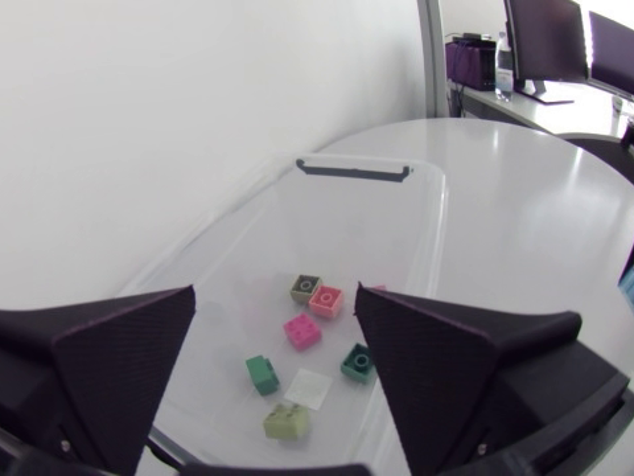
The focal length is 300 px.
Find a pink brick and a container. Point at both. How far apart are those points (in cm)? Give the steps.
Pink brick: pixel (303, 329), depth ~ 31.4 cm
Container: pixel (353, 168), depth ~ 29.4 cm
Difference in the image plane ~ 18.1 cm
Depth difference = 31.4 - 29.4 = 2.0 cm
Straight-line distance = sqrt(difference in the image plane**2 + depth difference**2) = sqrt(18.1**2 + 2.0**2) = 18.2 cm
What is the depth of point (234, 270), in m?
0.29
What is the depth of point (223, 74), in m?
0.50
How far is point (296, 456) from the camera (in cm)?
21.2
